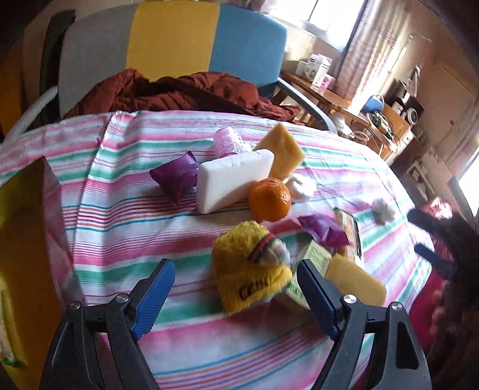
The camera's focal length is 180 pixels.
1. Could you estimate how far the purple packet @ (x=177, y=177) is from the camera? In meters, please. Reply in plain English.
The purple packet @ (x=177, y=177) has a depth from the camera of 0.188 m.
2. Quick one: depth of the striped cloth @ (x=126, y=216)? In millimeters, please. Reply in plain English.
The striped cloth @ (x=126, y=216) is at a depth of 174 mm.
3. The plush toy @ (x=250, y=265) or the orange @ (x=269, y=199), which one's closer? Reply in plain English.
Of the two, the orange @ (x=269, y=199) and the plush toy @ (x=250, y=265), the one nearest the camera is the plush toy.
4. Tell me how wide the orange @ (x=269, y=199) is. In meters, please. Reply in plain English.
A gripper closing on the orange @ (x=269, y=199) needs an opening of about 0.049 m.
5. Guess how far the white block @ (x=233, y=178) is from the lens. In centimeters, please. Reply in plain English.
The range from the camera to the white block @ (x=233, y=178) is 18.7 cm.
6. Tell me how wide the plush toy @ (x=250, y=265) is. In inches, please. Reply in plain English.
Edge to edge, the plush toy @ (x=250, y=265) spans 2.6 in.
